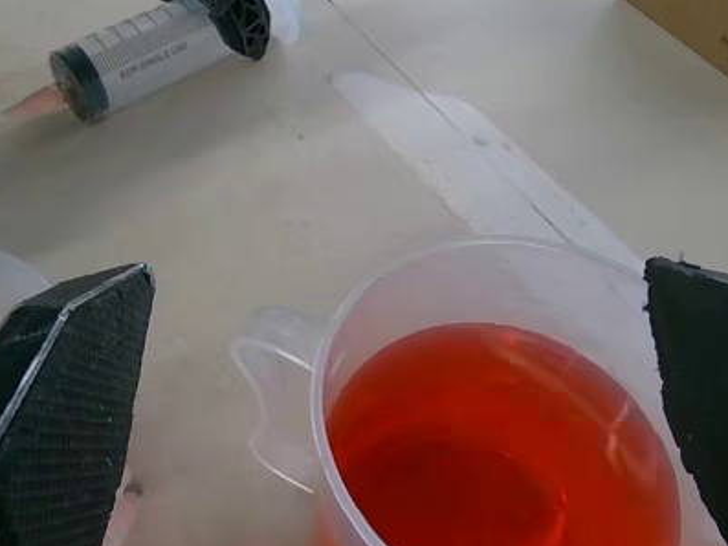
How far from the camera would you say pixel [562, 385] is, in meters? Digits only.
0.187
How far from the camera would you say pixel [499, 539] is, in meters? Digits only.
0.204
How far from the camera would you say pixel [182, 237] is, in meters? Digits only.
0.294
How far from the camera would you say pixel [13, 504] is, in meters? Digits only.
0.062
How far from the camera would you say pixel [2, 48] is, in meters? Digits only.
0.362
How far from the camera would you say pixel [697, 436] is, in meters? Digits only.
0.090
